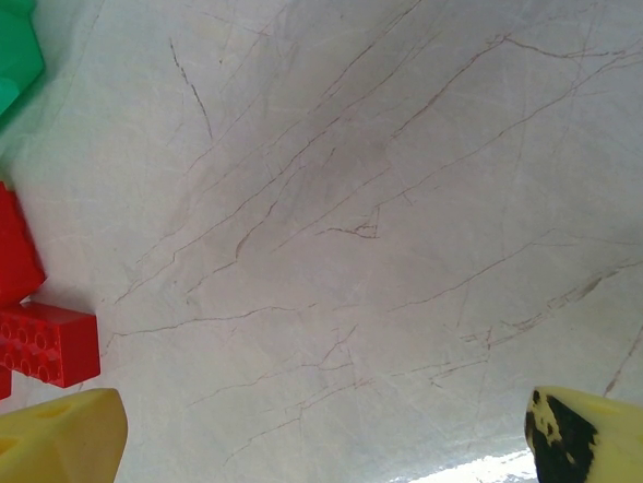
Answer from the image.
Pick the farther one: the spot at pixel (475, 303) or the spot at pixel (133, 275).
[1] the spot at pixel (133, 275)
[2] the spot at pixel (475, 303)
1
Depth to the spot at pixel (377, 257), please.
[1] 26.5 cm
[2] 13.6 cm
[3] 51.8 cm
[4] 7.0 cm
2
I wonder if the spot at pixel (502, 439) is further away from the camera than the spot at pixel (8, 336).
[1] Yes
[2] No
2
Can you tell how far the spot at pixel (439, 267) is from the camera?
[1] 57.1 cm
[2] 26.9 cm
[3] 6.0 cm
[4] 12.7 cm
4
From where this photo was taken, how far away is the spot at pixel (448, 78)?
[1] 19.4 cm
[2] 12.0 cm
[3] 31.2 cm
2
